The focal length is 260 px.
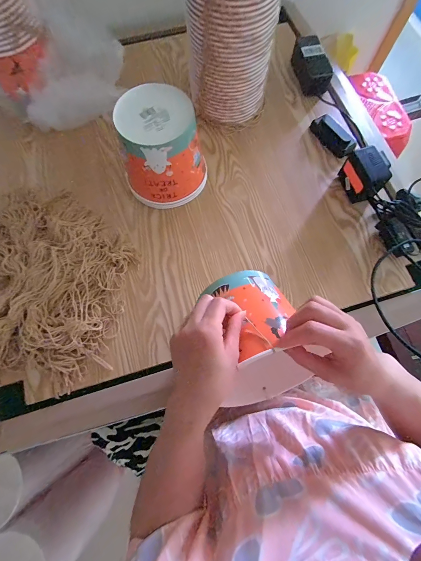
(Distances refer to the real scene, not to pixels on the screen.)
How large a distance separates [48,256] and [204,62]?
450mm

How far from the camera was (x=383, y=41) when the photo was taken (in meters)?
1.090

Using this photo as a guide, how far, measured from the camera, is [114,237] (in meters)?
0.510

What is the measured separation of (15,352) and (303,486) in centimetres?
44.9

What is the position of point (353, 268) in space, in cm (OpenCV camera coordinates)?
(27.1, -2.3, 49.9)

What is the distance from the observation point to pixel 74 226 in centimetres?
47.8

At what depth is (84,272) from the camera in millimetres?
455

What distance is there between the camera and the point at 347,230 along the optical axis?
1.701ft

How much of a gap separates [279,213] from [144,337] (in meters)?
0.357

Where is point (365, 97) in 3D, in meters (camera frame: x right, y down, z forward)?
(0.519, -0.612, 0.883)

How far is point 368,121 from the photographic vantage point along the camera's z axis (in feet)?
2.028

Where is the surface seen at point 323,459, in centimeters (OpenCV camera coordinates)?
(12.9, 20.5, 30.3)

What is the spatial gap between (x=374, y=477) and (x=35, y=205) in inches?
25.82

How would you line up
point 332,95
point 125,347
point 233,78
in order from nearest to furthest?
point 125,347
point 233,78
point 332,95

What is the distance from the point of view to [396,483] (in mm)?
246

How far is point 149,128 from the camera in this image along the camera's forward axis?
1.390 feet

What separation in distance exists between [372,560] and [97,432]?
1.766ft

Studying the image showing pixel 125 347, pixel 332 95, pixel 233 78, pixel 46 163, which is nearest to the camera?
pixel 125 347

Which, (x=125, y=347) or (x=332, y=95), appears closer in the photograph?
(x=125, y=347)

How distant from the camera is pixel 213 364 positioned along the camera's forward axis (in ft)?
0.843

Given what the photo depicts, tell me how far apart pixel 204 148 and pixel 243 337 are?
459mm

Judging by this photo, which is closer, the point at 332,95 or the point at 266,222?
the point at 266,222

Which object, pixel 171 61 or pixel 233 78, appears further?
pixel 171 61
